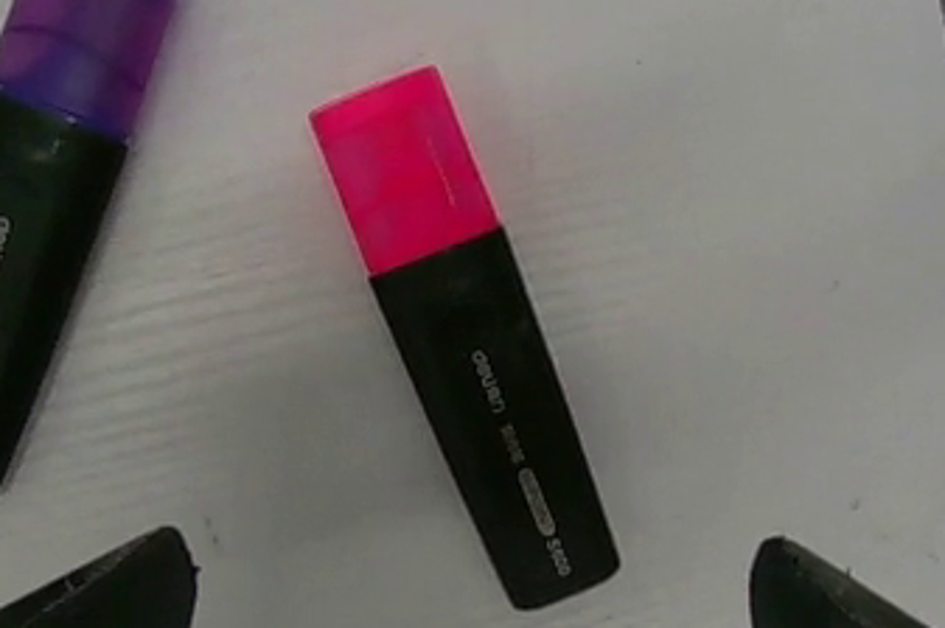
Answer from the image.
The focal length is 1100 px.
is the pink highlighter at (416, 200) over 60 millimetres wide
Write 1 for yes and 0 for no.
0
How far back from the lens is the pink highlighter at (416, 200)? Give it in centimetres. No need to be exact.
20 centimetres
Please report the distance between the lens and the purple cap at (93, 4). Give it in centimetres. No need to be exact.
19 centimetres
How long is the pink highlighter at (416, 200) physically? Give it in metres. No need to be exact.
0.10 metres
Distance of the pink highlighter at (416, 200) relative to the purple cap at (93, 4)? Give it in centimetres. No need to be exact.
7 centimetres
